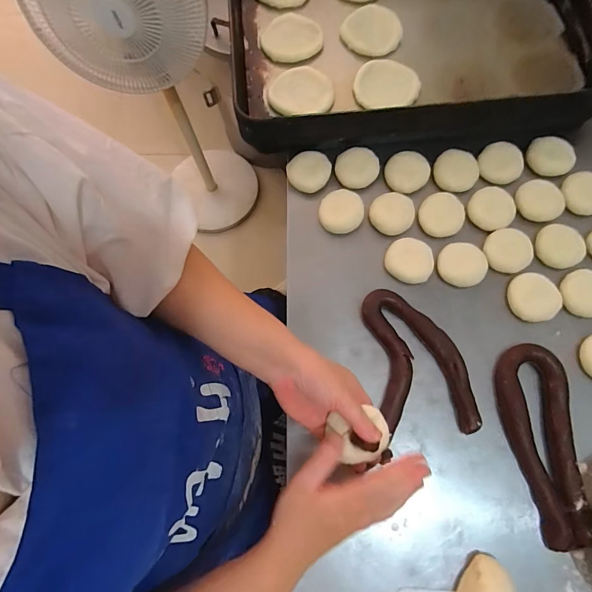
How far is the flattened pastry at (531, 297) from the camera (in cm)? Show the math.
Edge pixels: (506, 297), (562, 297)
Physical size ≈ 7.9 cm
Size in pixels = 562 - 506 = 56 px
Focal length ≈ 370 px
Depth = focal length × physical size / size in pixels = 370 × 7.9 / 56 = 52.2 cm
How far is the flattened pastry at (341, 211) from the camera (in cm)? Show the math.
Edge pixels: (317, 211), (364, 211)
Physical size ≈ 7.1 cm
Size in pixels = 364 - 317 = 47 px
Depth = focal length × physical size / size in pixels = 370 × 7.1 / 47 = 55.9 cm
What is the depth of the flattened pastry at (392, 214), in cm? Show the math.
Edge pixels: (368, 214), (415, 214)
Physical size ≈ 7.2 cm
Size in pixels = 415 - 368 = 47 px
Depth = focal length × physical size / size in pixels = 370 × 7.2 / 47 = 56.7 cm
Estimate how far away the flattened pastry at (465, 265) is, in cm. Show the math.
Edge pixels: (436, 265), (488, 265)
Physical size ≈ 7.6 cm
Size in pixels = 488 - 436 = 52 px
Depth = focal length × physical size / size in pixels = 370 × 7.6 / 52 = 54.1 cm
